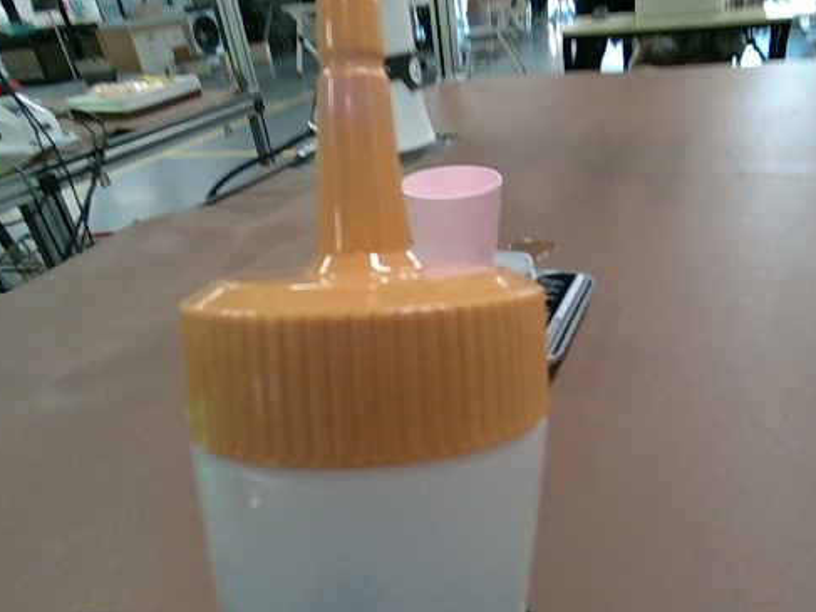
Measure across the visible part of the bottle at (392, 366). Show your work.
True size: about 4.3 cm
Endpoints: (186, 366), (545, 366)
Size in pixels = 545 - 186 = 359 px
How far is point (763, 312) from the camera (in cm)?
51.5
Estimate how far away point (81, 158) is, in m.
1.403
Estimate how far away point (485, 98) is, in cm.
137.2
